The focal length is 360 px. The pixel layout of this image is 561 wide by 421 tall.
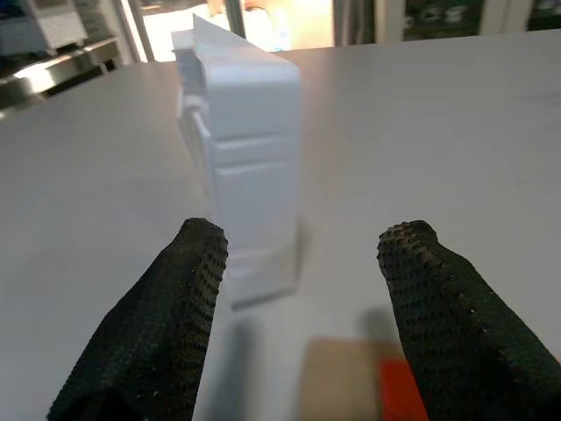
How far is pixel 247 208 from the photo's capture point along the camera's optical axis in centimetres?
13.1

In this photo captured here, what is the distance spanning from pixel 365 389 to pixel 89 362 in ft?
0.318

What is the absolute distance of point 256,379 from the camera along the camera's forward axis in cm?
13.2

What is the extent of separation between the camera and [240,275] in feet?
0.492

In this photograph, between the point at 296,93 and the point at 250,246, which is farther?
the point at 250,246

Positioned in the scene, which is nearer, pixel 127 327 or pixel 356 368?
pixel 127 327

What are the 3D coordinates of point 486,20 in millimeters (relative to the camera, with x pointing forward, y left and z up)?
(1043, -621, 551)

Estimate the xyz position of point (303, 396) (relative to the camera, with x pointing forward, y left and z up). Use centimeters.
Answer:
(12.4, -0.9, -6.7)

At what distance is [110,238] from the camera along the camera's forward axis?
0.222 metres

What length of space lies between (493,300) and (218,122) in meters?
0.088

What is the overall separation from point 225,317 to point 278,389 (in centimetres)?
4.2

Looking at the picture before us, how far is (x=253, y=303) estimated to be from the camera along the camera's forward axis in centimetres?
16.1

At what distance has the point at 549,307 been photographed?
135mm

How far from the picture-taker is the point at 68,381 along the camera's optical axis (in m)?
0.056

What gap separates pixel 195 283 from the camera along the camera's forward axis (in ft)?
0.233

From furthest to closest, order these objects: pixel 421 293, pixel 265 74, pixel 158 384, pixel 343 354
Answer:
pixel 343 354, pixel 265 74, pixel 421 293, pixel 158 384

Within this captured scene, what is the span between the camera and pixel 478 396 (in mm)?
61

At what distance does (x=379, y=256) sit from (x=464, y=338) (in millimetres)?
42

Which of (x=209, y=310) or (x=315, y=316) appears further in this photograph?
(x=315, y=316)

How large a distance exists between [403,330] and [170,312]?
0.058 m

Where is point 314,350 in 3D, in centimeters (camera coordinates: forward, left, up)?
(13.8, -1.4, -5.7)

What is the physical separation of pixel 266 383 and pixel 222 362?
0.068 feet

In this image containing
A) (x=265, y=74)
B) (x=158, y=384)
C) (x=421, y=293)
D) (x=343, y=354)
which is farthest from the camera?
(x=343, y=354)
